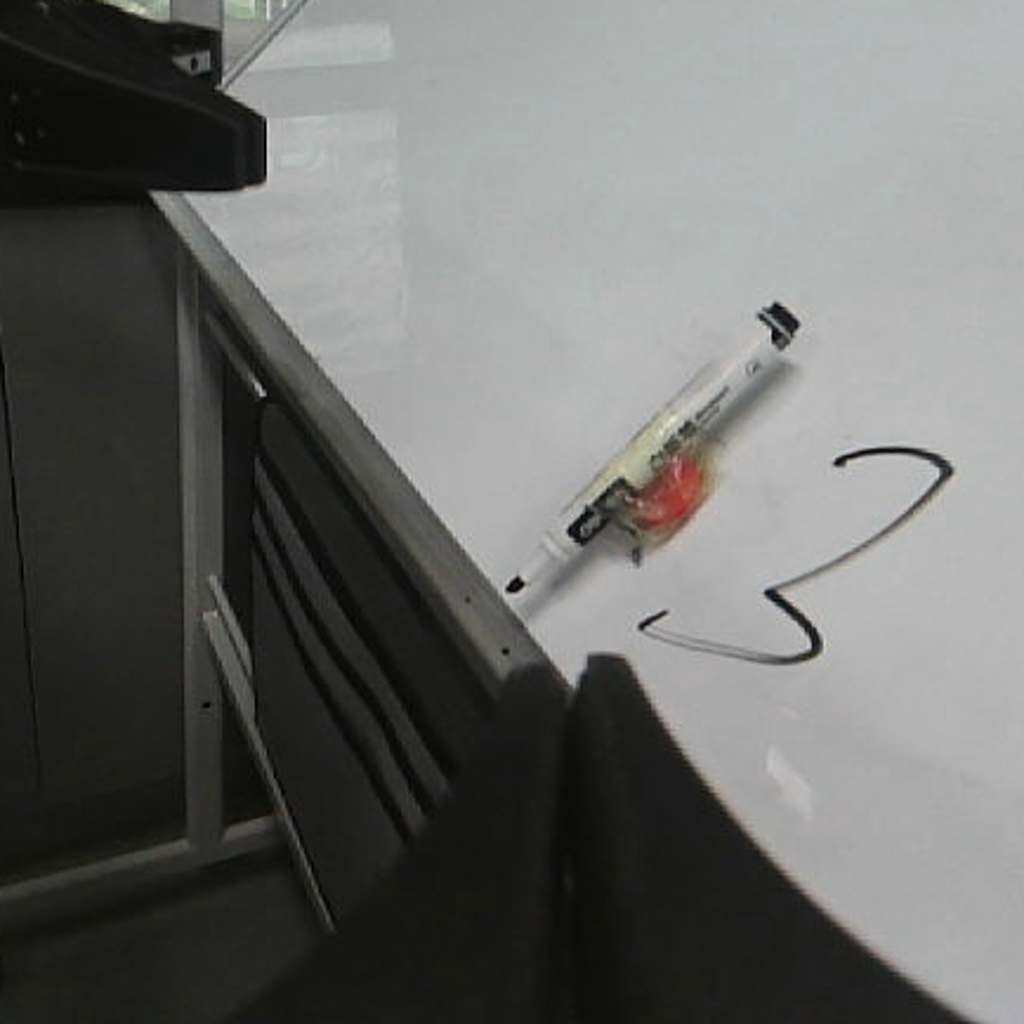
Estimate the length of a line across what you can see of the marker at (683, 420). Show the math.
Actual size ≈ 13.5 cm
Endpoints: (511, 593), (790, 315)
Size in pixels = √((790 - 511)² + (593 - 315)²) = 394 px
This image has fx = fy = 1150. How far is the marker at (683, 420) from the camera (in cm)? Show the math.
Depth = focal length · actual size / size in pixels = 1150 · 13.5 / 394 = 39.4 cm
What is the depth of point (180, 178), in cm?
31.1
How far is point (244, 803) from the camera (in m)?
1.320
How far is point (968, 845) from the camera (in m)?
0.289
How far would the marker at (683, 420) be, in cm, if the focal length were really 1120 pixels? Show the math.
Depth = focal length · actual size / size in pixels = 1120 · 13.5 / 394 = 38.4 cm
